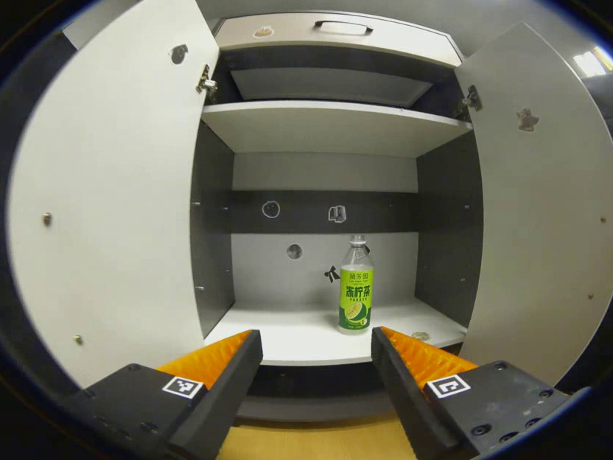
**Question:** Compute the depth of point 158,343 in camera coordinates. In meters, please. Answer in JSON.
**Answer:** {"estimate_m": 0.196}

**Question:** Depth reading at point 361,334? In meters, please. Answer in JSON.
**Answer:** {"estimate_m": 0.414}

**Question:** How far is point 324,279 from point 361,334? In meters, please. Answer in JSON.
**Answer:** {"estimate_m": 0.213}

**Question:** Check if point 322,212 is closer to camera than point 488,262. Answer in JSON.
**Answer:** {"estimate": false}

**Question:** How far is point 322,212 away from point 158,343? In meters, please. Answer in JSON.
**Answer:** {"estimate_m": 0.484}

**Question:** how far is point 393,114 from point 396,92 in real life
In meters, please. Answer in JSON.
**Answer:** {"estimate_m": 0.251}

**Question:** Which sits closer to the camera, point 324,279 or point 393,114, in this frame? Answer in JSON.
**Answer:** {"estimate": "point 393,114"}

